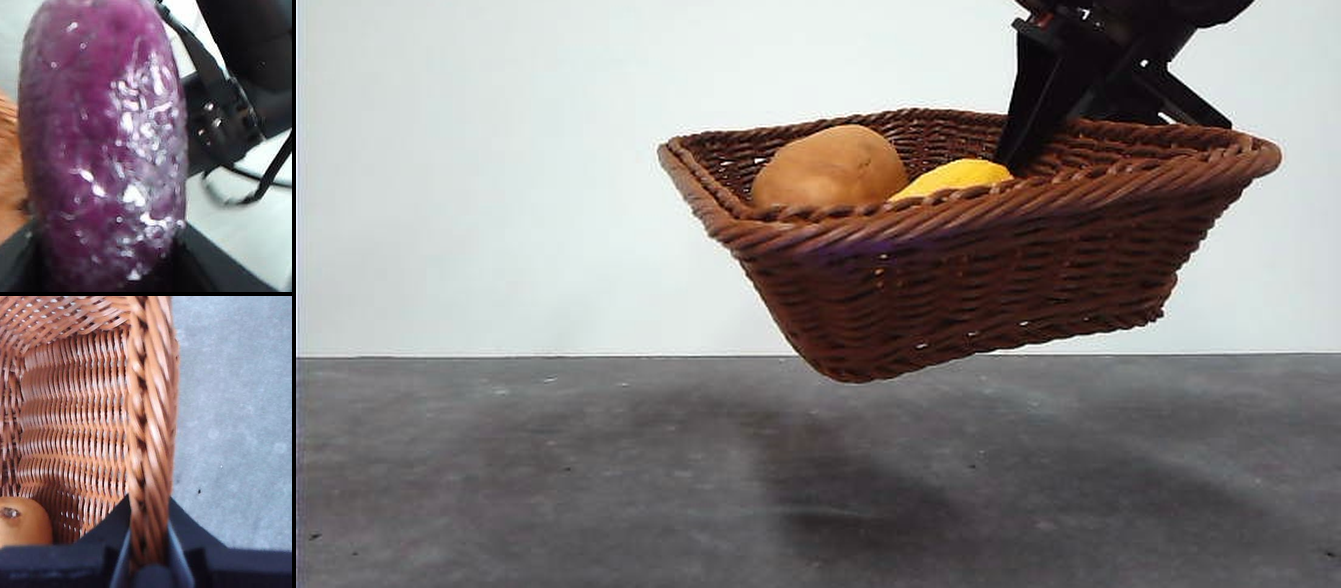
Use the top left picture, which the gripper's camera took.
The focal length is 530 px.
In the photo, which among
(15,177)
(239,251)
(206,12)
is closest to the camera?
(206,12)

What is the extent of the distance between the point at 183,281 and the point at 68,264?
24 millimetres

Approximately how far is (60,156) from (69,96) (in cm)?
1.2

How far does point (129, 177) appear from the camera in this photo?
10.4 cm

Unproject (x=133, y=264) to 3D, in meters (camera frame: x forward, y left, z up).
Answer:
(0.108, 0.003, -0.024)

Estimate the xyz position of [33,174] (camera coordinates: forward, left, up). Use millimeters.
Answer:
(105, 23, -6)

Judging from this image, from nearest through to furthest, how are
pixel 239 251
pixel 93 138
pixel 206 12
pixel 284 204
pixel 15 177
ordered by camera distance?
pixel 93 138
pixel 206 12
pixel 15 177
pixel 239 251
pixel 284 204

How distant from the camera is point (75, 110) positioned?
10.0 cm

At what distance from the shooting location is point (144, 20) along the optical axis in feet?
0.348

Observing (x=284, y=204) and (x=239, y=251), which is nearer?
(x=239, y=251)

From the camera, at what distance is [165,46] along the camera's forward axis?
4.28 inches

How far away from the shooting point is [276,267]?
690 mm

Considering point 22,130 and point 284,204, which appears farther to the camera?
point 284,204

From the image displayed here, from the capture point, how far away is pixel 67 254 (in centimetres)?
10.6

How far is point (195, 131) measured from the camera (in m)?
0.341

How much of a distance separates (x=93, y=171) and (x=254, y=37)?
0.238 m

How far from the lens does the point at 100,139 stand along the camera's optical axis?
0.101 meters

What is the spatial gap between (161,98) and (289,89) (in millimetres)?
246

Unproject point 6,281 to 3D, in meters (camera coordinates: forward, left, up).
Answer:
(0.096, 0.026, -0.025)

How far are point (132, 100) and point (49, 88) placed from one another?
0.016 meters

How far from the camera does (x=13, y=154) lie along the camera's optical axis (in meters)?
0.434

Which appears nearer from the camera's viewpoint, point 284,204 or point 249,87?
point 249,87

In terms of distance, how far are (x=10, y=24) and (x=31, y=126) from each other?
657 mm
